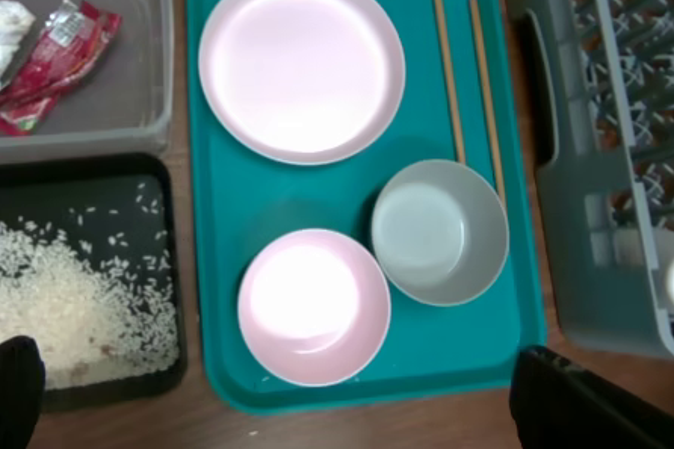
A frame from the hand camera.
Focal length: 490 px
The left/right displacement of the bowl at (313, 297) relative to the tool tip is 3 centimetres to the right.
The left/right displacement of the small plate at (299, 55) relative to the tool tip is 2 centimetres to the right.
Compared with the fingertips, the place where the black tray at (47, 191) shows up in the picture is higher.
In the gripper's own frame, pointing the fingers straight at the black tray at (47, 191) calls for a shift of 19 centimetres to the left and 11 centimetres down.
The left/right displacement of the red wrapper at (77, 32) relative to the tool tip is 17 centimetres to the left.
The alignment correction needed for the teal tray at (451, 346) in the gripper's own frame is 15 centimetres to the right and 25 centimetres down.
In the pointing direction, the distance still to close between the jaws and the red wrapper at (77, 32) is 37 centimetres.
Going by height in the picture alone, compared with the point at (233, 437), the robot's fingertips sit higher.
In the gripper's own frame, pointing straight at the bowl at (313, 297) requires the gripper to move down.
